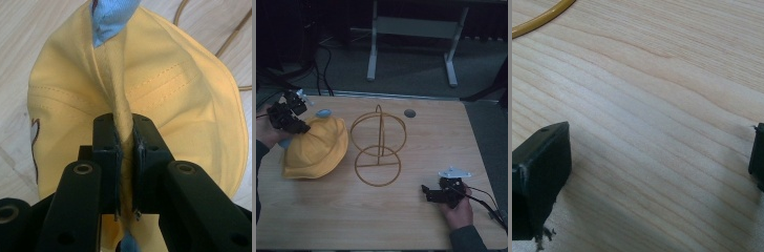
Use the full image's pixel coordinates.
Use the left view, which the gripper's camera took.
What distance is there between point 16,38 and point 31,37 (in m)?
0.025

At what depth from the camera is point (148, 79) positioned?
13.9 centimetres

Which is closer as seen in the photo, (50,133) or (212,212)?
(212,212)

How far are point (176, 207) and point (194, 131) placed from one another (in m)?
0.084

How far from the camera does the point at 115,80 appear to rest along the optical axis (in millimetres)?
99

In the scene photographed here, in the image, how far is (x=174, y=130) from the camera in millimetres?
139

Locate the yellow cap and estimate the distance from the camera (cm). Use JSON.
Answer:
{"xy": [171, 105], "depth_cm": 14.0}

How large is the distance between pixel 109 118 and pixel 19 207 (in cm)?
6.3

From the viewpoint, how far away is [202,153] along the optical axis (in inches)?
5.52

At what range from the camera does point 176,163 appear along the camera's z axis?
78 mm

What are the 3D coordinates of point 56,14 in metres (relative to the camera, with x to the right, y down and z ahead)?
(-0.104, -0.167, 0.329)

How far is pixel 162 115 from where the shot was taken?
0.137 meters

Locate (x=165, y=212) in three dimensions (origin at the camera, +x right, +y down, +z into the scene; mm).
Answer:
(13, 28, 77)

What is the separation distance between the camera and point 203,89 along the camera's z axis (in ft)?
0.519

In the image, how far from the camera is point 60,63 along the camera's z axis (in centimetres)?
13.8

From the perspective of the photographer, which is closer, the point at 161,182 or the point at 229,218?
the point at 229,218

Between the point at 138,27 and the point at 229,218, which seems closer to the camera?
the point at 229,218

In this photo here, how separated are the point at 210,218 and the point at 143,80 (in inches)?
3.80
